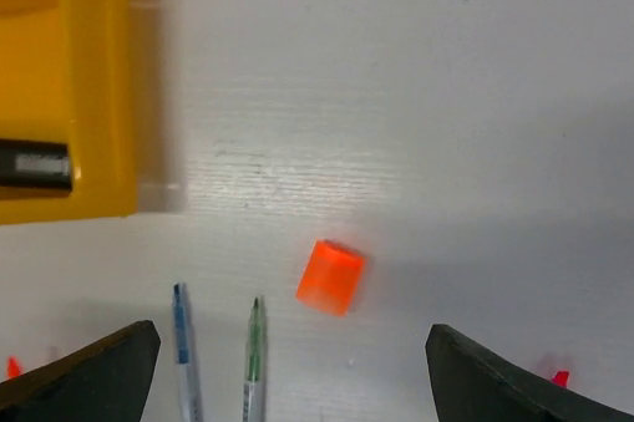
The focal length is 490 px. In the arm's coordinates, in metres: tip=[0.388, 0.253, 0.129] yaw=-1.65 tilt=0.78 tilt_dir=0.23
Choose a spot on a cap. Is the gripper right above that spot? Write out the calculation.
Cap: at (331, 275)
Where the gripper would land: (356, 285)
Error right in the picture ≈ -0.012 m
Error up in the picture ≈ 0.005 m
Picture right, in the arm's axes = (cos(yaw), sin(yaw)) = (cos(-1.65), sin(-1.65)) = (-0.079, -0.997)
Picture up, in the arm's axes = (-sin(yaw), cos(yaw)) = (0.997, -0.079)
Move = error right × picture right + error up × picture up = -0.012 × (-0.079, -0.997) + 0.005 × (0.997, -0.079) = (0.006, 0.012) m
Target = tip + move = (0.388, 0.253) + (0.006, 0.012) = (0.394, 0.265) m
Distance to move = √(0.006² + 0.012²) = 0.013 m
Lined up (within 0.02 m)? 0.013 < 0.02, so yes
